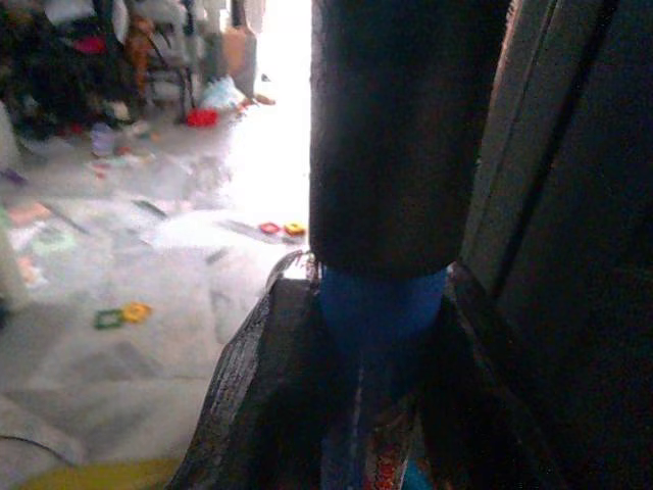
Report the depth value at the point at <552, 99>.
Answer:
0.485m
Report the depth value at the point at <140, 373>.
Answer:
1.036m
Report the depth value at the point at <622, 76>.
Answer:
0.457m
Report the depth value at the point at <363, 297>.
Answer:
0.064m
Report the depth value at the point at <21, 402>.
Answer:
0.934m
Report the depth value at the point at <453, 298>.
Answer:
0.071m
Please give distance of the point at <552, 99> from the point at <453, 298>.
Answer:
0.511m
